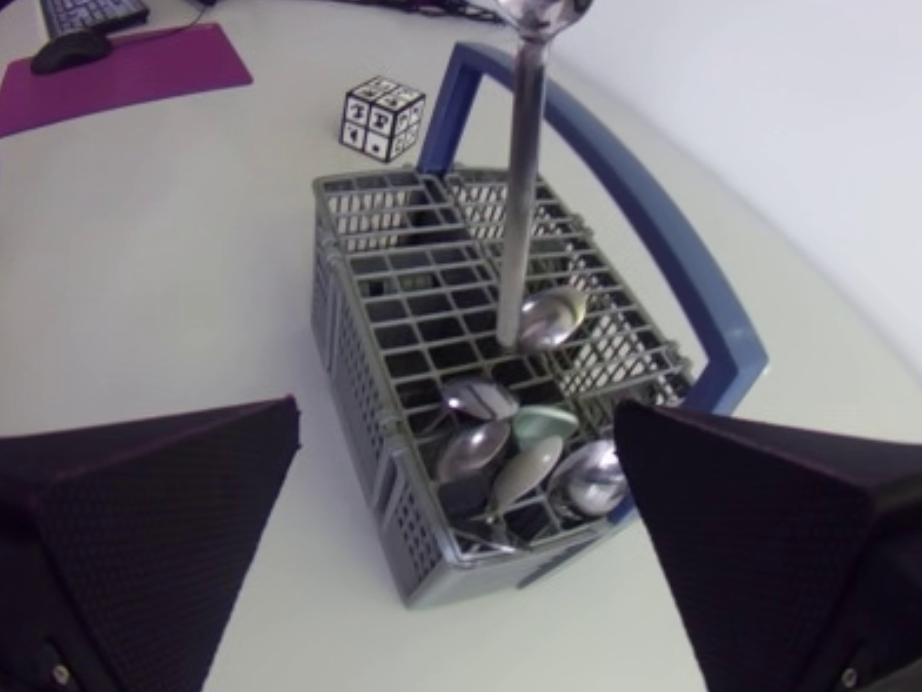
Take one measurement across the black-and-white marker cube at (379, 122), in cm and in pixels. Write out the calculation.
Actual size ~ 8.3 cm
Opposite edges: (367, 157), (395, 81)
Size in pixels = sqrt((395 - 367)**2 + (157 - 81)**2) = 81 px
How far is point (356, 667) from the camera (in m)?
0.21
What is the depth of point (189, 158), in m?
0.46
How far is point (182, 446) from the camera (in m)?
0.07
